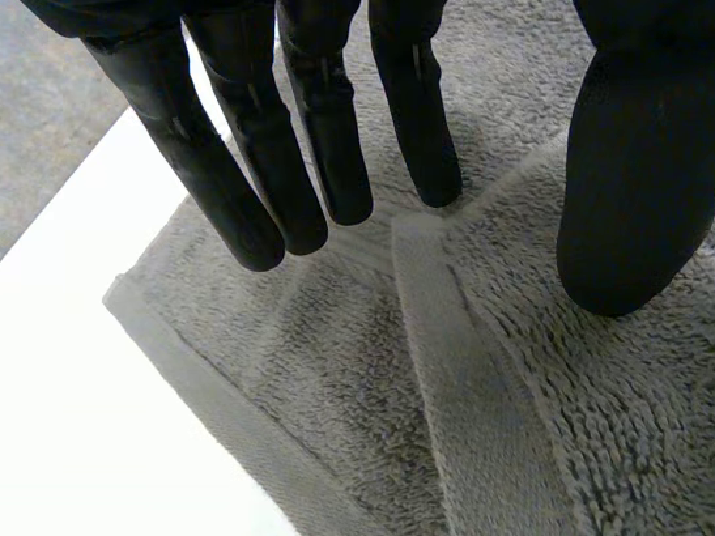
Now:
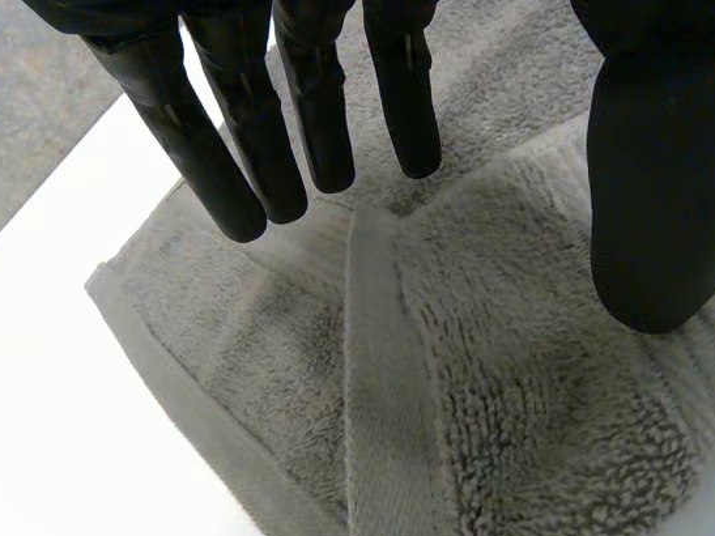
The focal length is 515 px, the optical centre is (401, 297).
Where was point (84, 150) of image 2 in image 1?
[113, 140]
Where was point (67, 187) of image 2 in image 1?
[97, 177]
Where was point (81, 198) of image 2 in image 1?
[113, 185]
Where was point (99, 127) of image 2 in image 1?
[128, 116]
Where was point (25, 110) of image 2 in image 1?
[53, 101]
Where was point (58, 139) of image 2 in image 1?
[86, 130]
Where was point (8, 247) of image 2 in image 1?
[38, 240]
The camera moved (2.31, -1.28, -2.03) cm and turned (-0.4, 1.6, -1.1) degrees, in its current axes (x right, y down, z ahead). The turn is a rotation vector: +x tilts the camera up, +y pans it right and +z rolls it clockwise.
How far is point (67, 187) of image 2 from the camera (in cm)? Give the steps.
Same point in image 1: (97, 177)
Lens distortion: small
With the camera's turn undone = (97, 177) rotated by (0.4, -1.6, 1.1) degrees = (79, 165)
Disparity in y = 165 − 187 = -22 px
Pixels from centre = 165 − 297 = -132 px
Depth = (focal length × move down − pixels from centre × move ahead) / disparity = (515 × (-1.28) − (-132) × (-2.03)) / (-22) = (-659.2 − 267.96) / (-22) = -927.16 / (-22) = 42.1 cm
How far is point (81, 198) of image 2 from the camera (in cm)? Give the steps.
Same point in image 1: (113, 185)
Lens distortion: small
With the camera's turn undone = (113, 185) rotated by (0.4, -1.6, 1.1) degrees = (96, 174)
Disparity in y = 174 − 198 = -24 px
Pixels from centre = 174 − 297 = -123 px
Depth = (focal length × move down − pixels from centre × move ahead) / disparity = (515 × (-1.28) − (-123) × (-2.03)) / (-24) = (-659.2 − 249.69) / (-24) = -908.89 / (-24) = 37.9 cm
